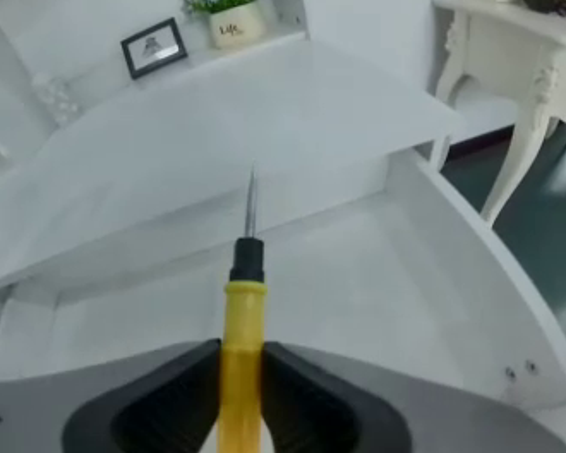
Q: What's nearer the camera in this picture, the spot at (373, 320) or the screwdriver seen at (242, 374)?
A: The screwdriver seen at (242, 374)
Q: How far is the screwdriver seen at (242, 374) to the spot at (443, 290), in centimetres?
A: Roughly 24.0 centimetres
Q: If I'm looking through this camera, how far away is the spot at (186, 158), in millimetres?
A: Roughly 254 millimetres
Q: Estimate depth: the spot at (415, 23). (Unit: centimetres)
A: Roughly 66.5 centimetres
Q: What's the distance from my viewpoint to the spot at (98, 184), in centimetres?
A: Roughly 26.5 centimetres
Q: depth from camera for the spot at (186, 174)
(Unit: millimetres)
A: Roughly 235 millimetres
